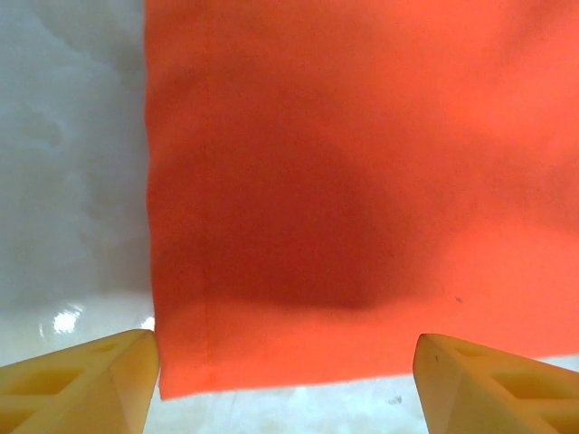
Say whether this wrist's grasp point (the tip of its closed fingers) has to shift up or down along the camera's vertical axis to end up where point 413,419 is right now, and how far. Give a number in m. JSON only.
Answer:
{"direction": "down", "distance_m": 0.053}

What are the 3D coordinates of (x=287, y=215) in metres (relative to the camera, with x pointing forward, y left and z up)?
(0.110, -0.001, 0.001)

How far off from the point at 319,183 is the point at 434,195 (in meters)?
0.046

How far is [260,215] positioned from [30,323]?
0.249 feet

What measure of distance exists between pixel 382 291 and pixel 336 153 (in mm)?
50

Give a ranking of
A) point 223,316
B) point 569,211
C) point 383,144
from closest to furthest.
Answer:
point 223,316 < point 383,144 < point 569,211

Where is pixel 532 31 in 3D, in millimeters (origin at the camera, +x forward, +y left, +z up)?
(127, -90, 68)

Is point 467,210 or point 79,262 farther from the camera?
point 467,210

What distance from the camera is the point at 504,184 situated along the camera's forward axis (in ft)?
0.452

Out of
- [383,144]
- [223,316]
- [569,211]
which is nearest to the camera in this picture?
[223,316]

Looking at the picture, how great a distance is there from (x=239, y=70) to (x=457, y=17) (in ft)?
0.253

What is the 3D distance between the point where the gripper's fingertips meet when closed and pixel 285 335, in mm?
14

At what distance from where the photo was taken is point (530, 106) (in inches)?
5.28

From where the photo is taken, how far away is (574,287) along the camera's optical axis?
0.517 ft

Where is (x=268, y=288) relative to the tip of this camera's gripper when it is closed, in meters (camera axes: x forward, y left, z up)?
(0.013, 0.005, 0.014)

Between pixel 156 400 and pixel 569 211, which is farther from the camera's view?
pixel 569 211

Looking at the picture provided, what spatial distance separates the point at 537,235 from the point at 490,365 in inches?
3.94

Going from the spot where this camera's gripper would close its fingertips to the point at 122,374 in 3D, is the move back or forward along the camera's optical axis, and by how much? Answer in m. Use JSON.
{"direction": "back", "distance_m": 0.018}

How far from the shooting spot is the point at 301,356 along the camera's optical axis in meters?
0.111

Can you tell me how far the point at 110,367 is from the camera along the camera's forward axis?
0.071 meters

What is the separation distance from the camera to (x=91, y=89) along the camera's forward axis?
9.6 centimetres

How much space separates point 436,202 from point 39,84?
12.9cm

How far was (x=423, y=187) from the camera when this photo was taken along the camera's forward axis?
0.415 feet

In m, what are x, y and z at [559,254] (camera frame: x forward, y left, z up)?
(0.152, -0.119, -0.015)

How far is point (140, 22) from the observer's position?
9.5 cm

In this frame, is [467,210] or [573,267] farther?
[573,267]

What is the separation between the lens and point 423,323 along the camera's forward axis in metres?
0.130
